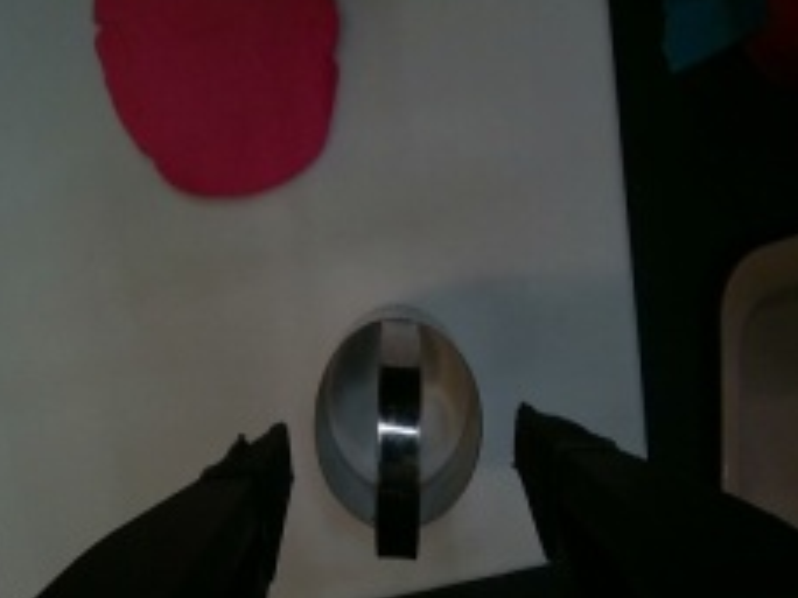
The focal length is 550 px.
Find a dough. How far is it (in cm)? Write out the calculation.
Location: (229, 61)
Opposite edges: (103, 66), (337, 66)
Apparent span = 337 - 103 = 234 px
Real span ≈ 8.6 cm
Depth = focal length * real span / apparent span = 550 * 8.6 / 234 = 20.2 cm
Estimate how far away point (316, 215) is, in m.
0.203
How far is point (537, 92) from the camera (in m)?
0.194
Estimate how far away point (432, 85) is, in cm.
19.6
